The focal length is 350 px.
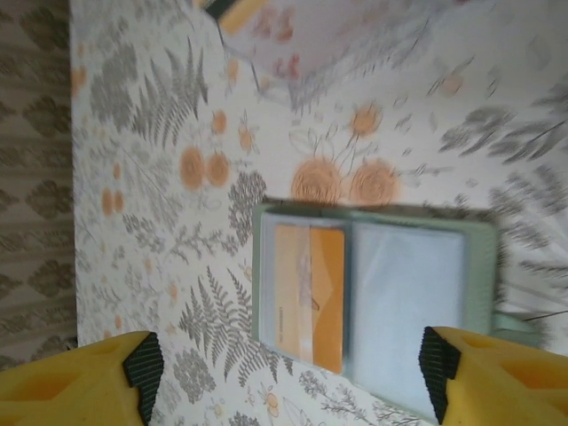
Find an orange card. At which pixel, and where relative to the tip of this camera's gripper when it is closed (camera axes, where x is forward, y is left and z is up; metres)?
[306,293], offset (0.122, -0.011, -0.014)

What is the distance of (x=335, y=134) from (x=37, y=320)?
2.143 feet

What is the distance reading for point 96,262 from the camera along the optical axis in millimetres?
512

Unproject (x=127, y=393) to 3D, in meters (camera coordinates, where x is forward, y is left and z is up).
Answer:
(0.075, 0.035, -0.040)

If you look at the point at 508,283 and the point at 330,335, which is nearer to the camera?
the point at 508,283

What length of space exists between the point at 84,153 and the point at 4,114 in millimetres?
157

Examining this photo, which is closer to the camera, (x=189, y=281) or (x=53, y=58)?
(x=189, y=281)

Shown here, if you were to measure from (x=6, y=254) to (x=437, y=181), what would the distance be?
2.191 feet

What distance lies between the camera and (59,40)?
23.04 inches

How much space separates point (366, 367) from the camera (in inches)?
7.65

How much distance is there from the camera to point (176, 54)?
0.332 m

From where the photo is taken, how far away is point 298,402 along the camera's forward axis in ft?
0.806

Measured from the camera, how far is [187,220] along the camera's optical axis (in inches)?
13.10

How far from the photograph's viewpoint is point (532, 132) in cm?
14.5

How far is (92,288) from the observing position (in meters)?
0.527

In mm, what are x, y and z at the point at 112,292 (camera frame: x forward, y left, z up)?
(474, 240, -110)

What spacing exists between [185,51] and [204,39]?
3.2 cm

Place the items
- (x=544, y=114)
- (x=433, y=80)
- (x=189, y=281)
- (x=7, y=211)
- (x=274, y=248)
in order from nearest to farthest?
1. (x=544, y=114)
2. (x=433, y=80)
3. (x=274, y=248)
4. (x=189, y=281)
5. (x=7, y=211)
